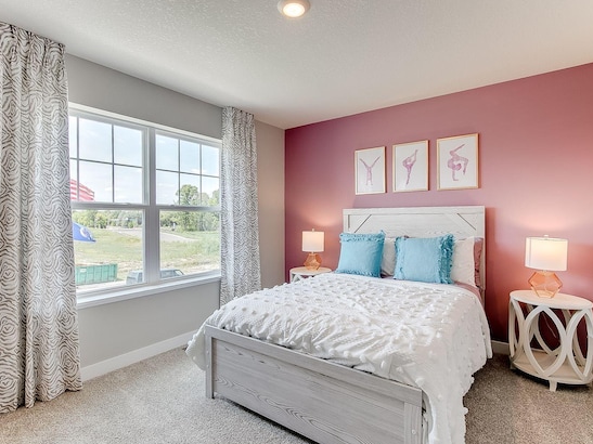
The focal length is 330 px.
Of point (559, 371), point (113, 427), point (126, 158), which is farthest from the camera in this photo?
point (126, 158)

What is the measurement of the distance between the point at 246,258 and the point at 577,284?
10.2 ft

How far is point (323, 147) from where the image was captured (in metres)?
4.21

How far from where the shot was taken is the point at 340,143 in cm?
406

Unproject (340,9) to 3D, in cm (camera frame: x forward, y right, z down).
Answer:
(193, 26, -126)

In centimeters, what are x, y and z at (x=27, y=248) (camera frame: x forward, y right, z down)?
(216, -179, 18)

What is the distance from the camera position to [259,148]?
4194 mm

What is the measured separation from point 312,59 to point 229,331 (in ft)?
6.90

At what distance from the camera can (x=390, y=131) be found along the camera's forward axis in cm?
367

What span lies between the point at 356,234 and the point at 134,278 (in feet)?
7.40

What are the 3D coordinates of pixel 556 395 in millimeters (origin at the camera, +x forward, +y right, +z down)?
(2285, 1812, 1212)

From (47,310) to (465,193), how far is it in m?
3.64

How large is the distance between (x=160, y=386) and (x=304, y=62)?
2.72 meters

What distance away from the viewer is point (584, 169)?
106 inches

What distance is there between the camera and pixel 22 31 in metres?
2.15

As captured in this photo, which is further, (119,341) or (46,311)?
(119,341)

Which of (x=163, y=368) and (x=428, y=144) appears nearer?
(x=163, y=368)

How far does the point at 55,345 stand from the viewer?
2.26m

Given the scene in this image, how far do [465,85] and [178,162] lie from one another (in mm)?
2906

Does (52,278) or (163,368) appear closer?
(52,278)

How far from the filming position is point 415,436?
56.3 inches

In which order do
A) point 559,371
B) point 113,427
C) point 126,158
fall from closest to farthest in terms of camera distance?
1. point 113,427
2. point 559,371
3. point 126,158

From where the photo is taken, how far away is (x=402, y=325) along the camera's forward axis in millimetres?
1753
